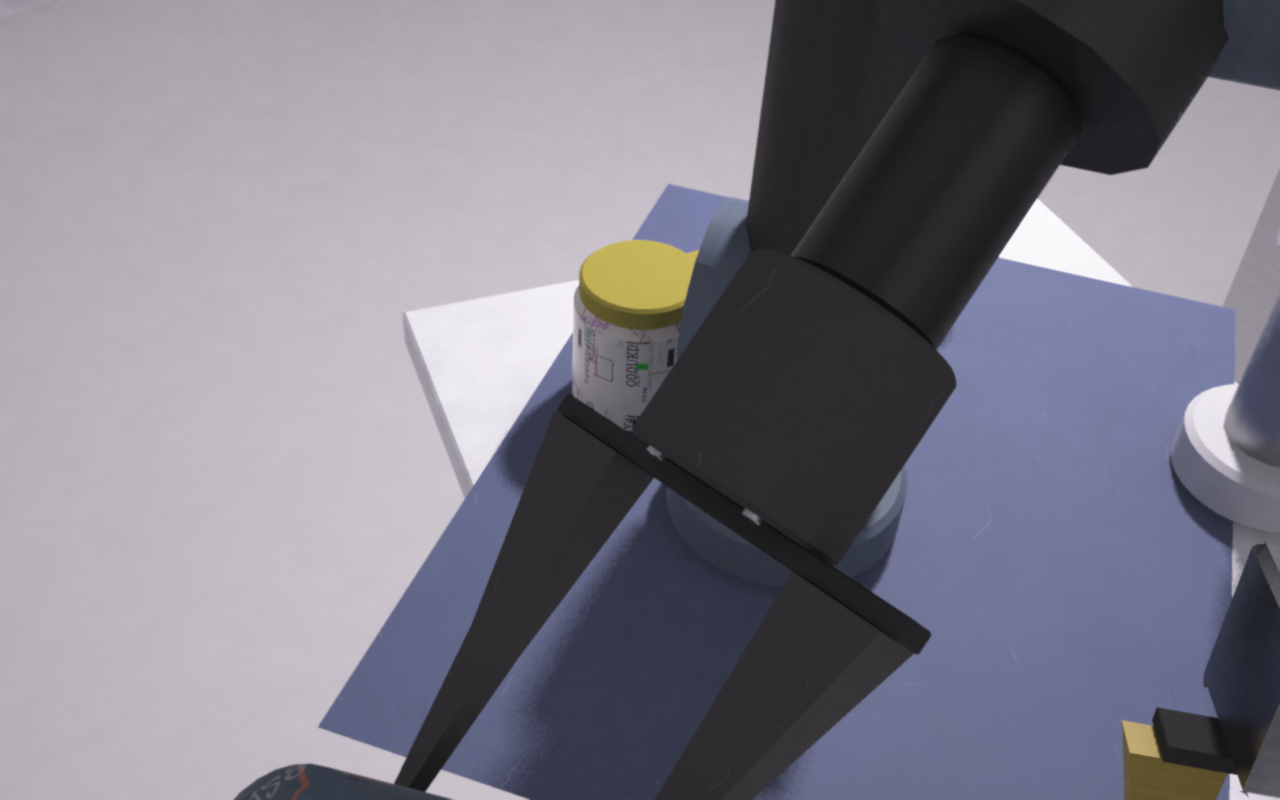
Point [1184, 793] or point [1215, 364], farther from camera?
Point [1215, 364].
Checking: how far is point [1020, 181] from my camera right now (cm)? No need to be exact. Write numbers in words.
Thirty-one centimetres.
What's the depth of the jar at [627, 325] in this frame (cm)? No need to be exact. Write numbers in words.
Seventy-six centimetres.
For this image, determine the depth of point [636, 315]. (in cm) No need to be exact. Write numbers in words.
Seventy-five centimetres.
